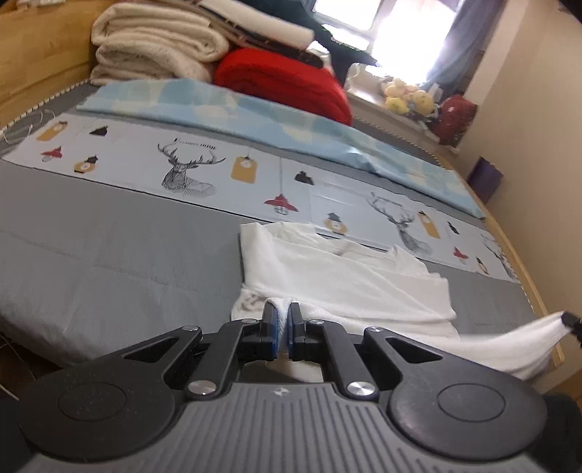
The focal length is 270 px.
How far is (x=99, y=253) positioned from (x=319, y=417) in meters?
0.451

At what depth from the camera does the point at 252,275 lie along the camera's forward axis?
16.93 inches

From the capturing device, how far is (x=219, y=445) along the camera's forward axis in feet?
0.137

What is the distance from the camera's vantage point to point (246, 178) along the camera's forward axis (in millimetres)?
649

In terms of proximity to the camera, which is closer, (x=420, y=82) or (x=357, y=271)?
(x=357, y=271)

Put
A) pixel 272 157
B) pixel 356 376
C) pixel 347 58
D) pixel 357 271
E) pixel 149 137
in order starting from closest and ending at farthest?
pixel 356 376
pixel 357 271
pixel 149 137
pixel 272 157
pixel 347 58

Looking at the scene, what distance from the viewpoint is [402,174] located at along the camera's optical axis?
40.33 inches

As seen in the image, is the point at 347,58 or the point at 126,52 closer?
the point at 126,52

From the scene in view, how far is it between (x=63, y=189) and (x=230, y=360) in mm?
596

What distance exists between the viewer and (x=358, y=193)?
0.791m

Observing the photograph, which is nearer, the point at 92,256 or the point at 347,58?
the point at 92,256

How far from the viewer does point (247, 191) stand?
0.615 metres

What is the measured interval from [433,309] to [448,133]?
1.464m

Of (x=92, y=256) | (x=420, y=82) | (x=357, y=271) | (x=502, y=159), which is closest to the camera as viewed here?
(x=92, y=256)

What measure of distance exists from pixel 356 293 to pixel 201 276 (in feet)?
0.880

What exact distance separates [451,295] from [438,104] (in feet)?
5.449

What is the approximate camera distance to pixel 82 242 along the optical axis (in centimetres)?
37.2

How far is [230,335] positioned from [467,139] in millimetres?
1962

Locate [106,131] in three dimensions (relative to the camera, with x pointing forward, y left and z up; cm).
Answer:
(60.6, 51.6, 32.6)

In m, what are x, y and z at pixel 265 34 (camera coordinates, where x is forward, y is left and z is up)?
(0.808, 0.074, 0.812)

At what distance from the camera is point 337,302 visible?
44.1cm

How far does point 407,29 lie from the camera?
5.192 feet

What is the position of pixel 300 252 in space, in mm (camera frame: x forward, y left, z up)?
(493, -28, -14)
